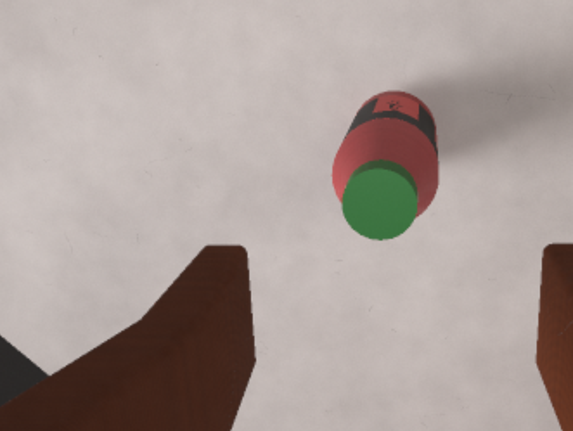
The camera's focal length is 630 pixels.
Give me the range from the camera to the bottle at pixel (386, 165). Report lengths in meters. Roughly 0.25 meters.
From where this photo was taken, how far away is the surface at (302, 92)? Report lengths in meters. Roughly 0.36 meters.
The surface at (554, 130) is how far from the camera? Report lengths in meters. Roughly 0.34 meters.
I need to know: is the surface at (331, 298) over 0.17 meters from the camera? Reply YES or NO. YES.
Compute the norm of the vector from the bottle at pixel (386, 165) to the surface at (302, 92). Report lengths in meters. Roughly 0.13 meters.
Please give distance of the surface at (554, 130) from the surface at (203, 142). Report lengths in meters. Roughly 0.21 meters.
Estimate the camera's range to the surface at (421, 70). Report lengths in meters. Roughly 0.34 meters.
